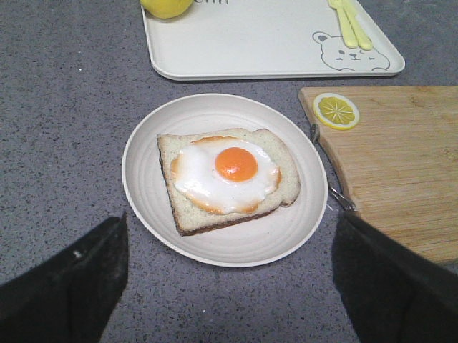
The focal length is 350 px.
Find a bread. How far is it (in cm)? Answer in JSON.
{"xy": [193, 221], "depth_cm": 30.5}
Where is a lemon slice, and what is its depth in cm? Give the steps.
Pixel: (334, 110)
Edge pixels: (314, 100), (357, 121)
Apparent size = √((357 − 314)² + (121 − 100)²) = 48 px
Real size ≈ 5.9 cm
Depth = focal length × real size / apparent size = 350 × 5.9 / 48 = 43.0 cm
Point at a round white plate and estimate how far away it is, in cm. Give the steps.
Pixel: (261, 241)
Edge pixels: (123, 155), (325, 205)
Apparent size = √((325 − 123)² + (205 − 155)²) = 208 px
Real size ≈ 19.5 cm
Depth = focal length × real size / apparent size = 350 × 19.5 / 208 = 32.8 cm
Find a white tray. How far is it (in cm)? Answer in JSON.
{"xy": [223, 39], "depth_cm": 50.0}
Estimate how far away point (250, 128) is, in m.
0.390
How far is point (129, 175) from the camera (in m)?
0.316
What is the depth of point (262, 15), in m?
0.557
